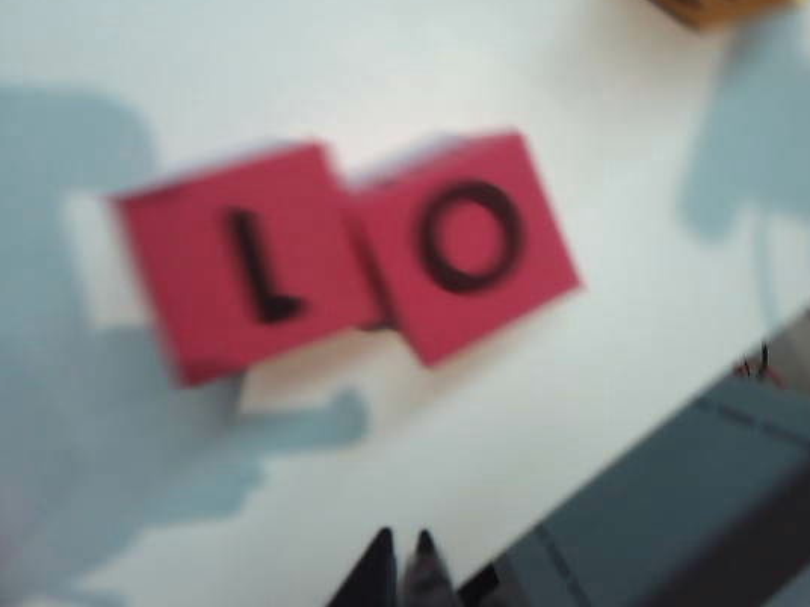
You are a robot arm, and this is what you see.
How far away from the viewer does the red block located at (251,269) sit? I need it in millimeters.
175 millimeters
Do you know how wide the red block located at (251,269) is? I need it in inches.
2.0 inches
